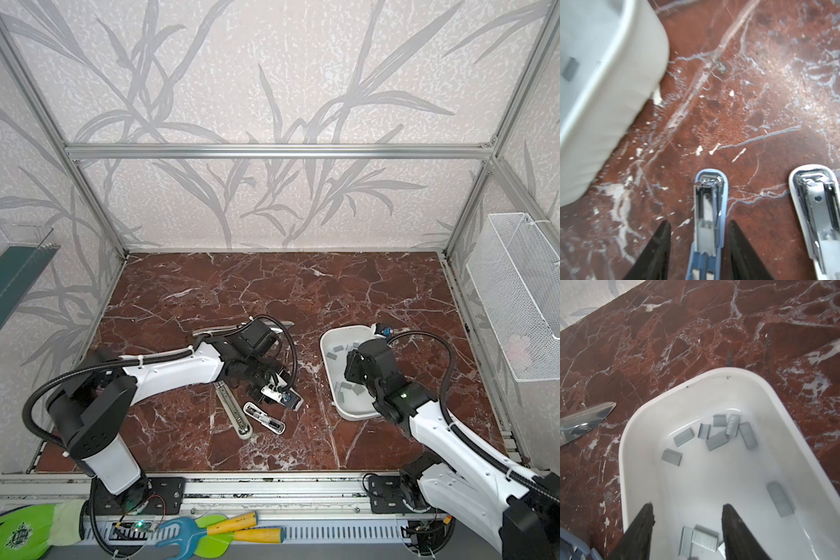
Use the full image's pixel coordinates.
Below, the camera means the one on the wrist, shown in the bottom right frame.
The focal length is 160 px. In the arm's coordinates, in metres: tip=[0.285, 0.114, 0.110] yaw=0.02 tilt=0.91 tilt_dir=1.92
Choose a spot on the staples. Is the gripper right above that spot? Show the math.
Staples: at (717, 440)
Going straight down, the gripper lands at: (717, 500)
Error right in the picture ≈ 0.006 m
Error up in the picture ≈ 0.063 m
Picture right, in the arm's axes = (cos(yaw), sin(yaw)) = (cos(0.02), sin(0.02)) = (1.000, 0.020)
Picture up, in the arm's axes = (-sin(yaw), cos(yaw)) = (-0.020, 1.000)
Move = error right × picture right + error up × picture up = 0.006 × (1.000, 0.020) + 0.063 × (-0.020, 1.000) = (0.005, 0.063) m
Target = tip + move = (0.285, 0.114) + (0.005, 0.063) = (0.290, 0.177) m
Length of the move = √(0.005² + 0.063²) = 0.063 m
Lined up (within 0.02 m)? 0.063 ≥ 0.02, so no
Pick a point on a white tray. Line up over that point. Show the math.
White tray: at (622, 473)
Going straight down, the gripper lands at: (717, 500)
Error right in the picture ≈ -0.082 m
Error up in the picture ≈ 0.025 m
Picture right, in the arm's axes = (cos(yaw), sin(yaw)) = (cos(0.02), sin(0.02)) = (1.000, 0.020)
Picture up, in the arm's axes = (-sin(yaw), cos(yaw)) = (-0.020, 1.000)
Move = error right × picture right + error up × picture up = -0.082 × (1.000, 0.020) + 0.025 × (-0.020, 1.000) = (-0.083, 0.023) m
Target = tip + move = (0.285, 0.114) + (-0.083, 0.023) = (0.202, 0.137) m
Length of the move = √((-0.083)² + 0.023²) = 0.086 m
Lined up before the move (within 0.02 m)? 0.086 ≥ 0.02, so no
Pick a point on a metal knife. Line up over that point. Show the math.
Metal knife: at (568, 430)
Going straight down, the gripper lands at: (717, 500)
Error right in the picture ≈ -0.269 m
Error up in the picture ≈ 0.109 m
Picture right, in the arm's axes = (cos(yaw), sin(yaw)) = (cos(0.02), sin(0.02)) = (1.000, 0.020)
Picture up, in the arm's axes = (-sin(yaw), cos(yaw)) = (-0.020, 1.000)
Move = error right × picture right + error up × picture up = -0.269 × (1.000, 0.020) + 0.109 × (-0.020, 1.000) = (-0.271, 0.104) m
Target = tip + move = (0.285, 0.114) + (-0.271, 0.104) = (0.014, 0.218) m
Length of the move = √((-0.271)² + 0.104²) = 0.290 m
Lined up before the move (within 0.02 m)? 0.290 ≥ 0.02, so no
